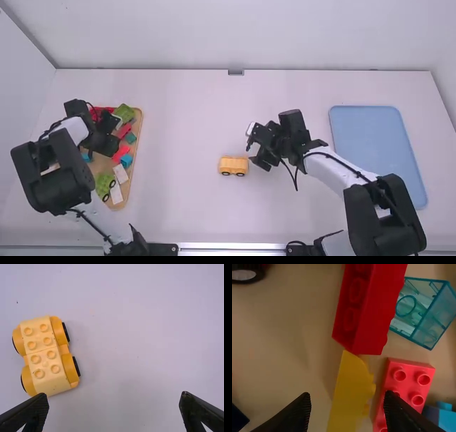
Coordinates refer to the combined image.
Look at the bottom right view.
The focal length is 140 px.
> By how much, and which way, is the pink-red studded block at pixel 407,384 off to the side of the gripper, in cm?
It's 4.2 centimeters to the right.
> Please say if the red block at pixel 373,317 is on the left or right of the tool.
That's right.
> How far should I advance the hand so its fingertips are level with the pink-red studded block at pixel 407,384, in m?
0.005 meters along the approach axis.
